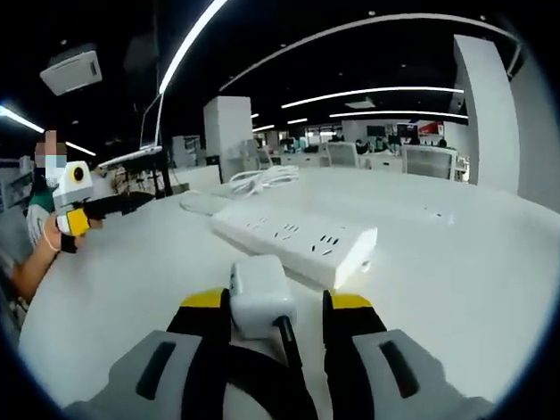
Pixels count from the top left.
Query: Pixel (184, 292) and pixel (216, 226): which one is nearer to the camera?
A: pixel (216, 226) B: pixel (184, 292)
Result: B: pixel (184, 292)
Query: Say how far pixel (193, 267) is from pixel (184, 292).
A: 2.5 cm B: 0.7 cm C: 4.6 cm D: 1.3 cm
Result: C: 4.6 cm
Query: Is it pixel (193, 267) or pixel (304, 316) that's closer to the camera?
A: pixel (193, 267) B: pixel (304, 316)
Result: B: pixel (304, 316)
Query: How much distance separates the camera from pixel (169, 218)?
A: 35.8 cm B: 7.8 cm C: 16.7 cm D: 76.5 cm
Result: A: 35.8 cm
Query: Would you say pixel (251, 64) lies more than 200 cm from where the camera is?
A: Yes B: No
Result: A: Yes
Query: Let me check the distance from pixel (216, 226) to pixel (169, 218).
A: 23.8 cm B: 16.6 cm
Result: B: 16.6 cm
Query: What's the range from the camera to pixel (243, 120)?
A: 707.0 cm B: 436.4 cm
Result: B: 436.4 cm
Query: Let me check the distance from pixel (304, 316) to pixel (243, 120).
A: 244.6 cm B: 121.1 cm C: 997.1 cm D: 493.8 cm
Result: D: 493.8 cm
